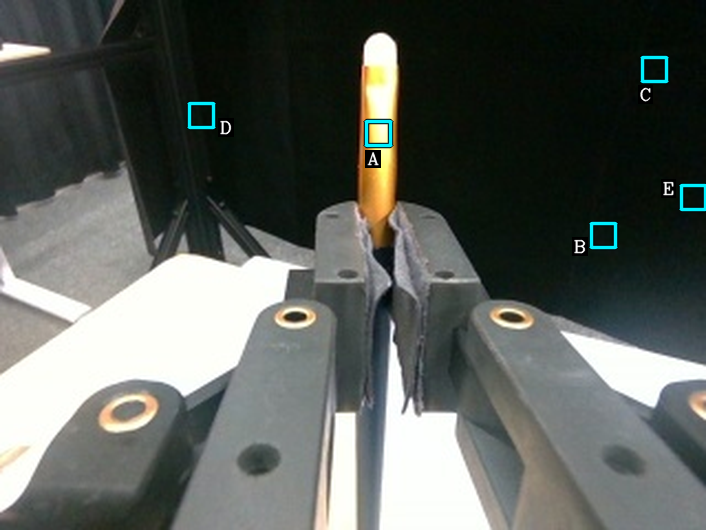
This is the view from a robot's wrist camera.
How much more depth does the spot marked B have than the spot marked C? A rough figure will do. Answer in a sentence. Along the optical axis, the spot marked B is offset behind the spot marked C by 6 in.
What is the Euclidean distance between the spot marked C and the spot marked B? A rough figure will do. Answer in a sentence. Measured in 3D, the distance from the spot marked C to the spot marked B is 12 in.
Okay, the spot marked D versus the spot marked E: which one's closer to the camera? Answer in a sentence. The nearer to the camera, of the spot marked D and the spot marked E, is the spot marked E.
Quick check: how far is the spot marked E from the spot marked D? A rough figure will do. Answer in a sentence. Measured in 3D, the distance from the spot marked E to the spot marked D is 43 in.
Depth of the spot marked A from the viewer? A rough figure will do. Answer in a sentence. The distance between the lens and the spot marked A is 4 in.
